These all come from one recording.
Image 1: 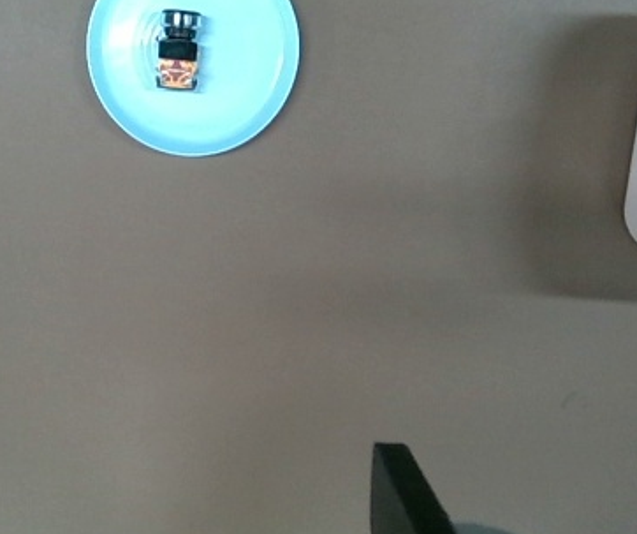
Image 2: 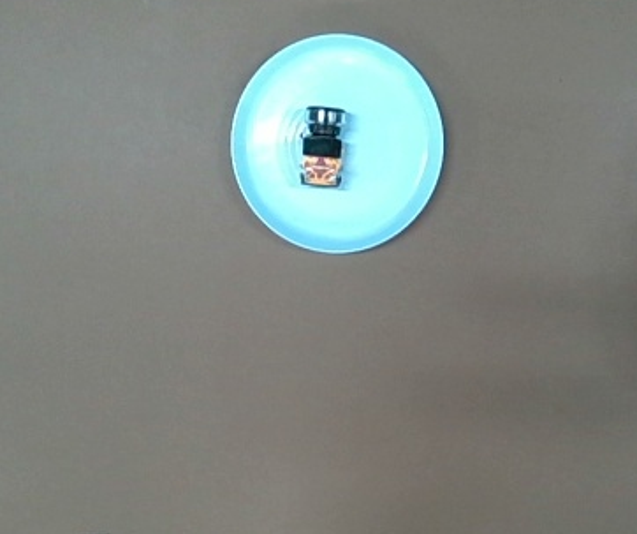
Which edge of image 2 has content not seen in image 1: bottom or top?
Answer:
top
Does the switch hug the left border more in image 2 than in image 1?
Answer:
no
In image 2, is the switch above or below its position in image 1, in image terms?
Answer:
below
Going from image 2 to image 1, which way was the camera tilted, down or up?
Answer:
down
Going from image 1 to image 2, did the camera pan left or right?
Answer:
left
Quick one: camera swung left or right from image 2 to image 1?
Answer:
right
